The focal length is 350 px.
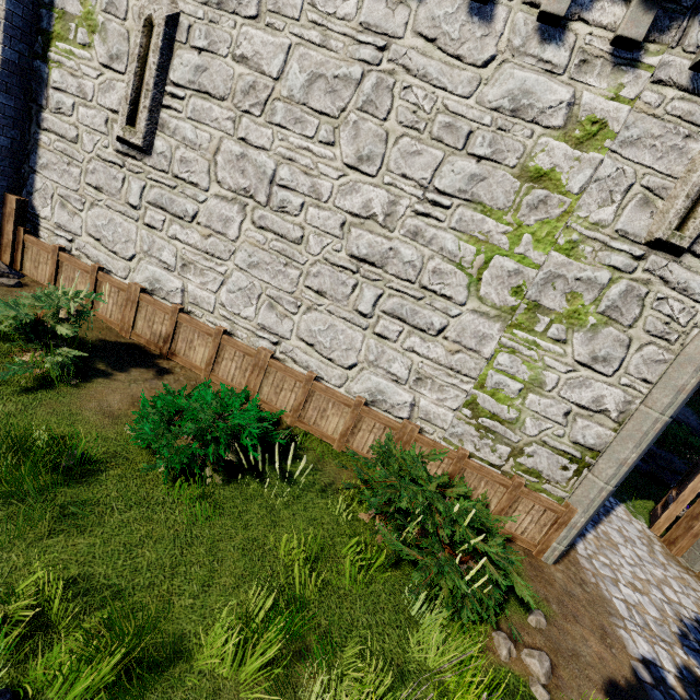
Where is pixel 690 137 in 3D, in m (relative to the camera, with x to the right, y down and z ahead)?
(4.44, -2.77, 4.56)

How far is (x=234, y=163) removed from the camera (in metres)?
6.16

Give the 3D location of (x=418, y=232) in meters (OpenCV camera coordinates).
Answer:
(1.11, -1.90, 5.66)

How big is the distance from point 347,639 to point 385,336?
417 cm

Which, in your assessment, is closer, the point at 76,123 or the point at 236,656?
the point at 236,656

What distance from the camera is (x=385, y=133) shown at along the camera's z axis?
17.9 ft

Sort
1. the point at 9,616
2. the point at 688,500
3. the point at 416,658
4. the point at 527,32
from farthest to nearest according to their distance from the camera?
the point at 688,500 > the point at 527,32 > the point at 416,658 > the point at 9,616

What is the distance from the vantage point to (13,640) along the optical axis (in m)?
2.69

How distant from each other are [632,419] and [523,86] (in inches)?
203

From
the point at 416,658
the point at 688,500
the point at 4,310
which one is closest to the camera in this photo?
the point at 416,658

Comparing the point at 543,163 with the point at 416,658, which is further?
the point at 543,163

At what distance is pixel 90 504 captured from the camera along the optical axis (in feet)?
12.3

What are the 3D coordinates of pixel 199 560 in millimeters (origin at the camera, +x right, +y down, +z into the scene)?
(-1626, 2277, 3785)

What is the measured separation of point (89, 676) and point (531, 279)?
21.5ft

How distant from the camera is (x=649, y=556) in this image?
7688 millimetres

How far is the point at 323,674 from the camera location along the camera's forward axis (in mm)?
3055

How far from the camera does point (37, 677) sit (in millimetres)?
2551

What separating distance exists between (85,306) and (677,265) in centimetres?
873

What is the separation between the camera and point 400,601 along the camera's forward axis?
4301 millimetres

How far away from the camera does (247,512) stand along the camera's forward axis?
15.0 ft

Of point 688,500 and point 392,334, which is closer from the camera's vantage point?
point 392,334

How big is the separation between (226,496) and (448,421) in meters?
3.80

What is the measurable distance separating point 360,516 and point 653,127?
6.70 m
